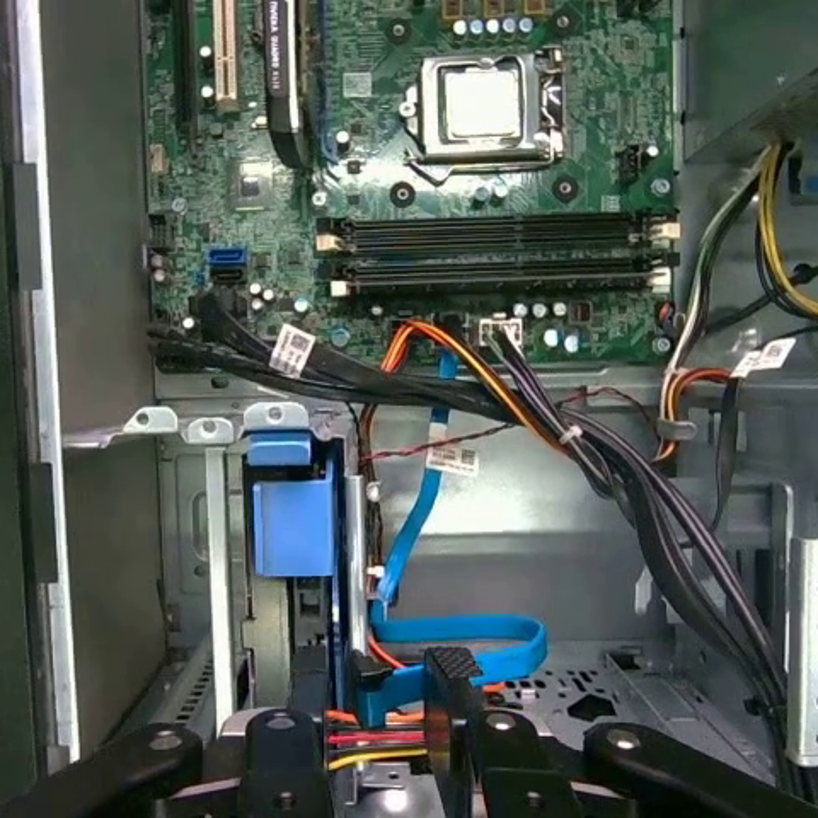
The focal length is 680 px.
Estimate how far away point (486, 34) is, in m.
0.307
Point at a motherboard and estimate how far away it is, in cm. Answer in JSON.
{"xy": [370, 162], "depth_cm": 31.6}
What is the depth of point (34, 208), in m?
0.171
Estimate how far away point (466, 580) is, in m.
0.342
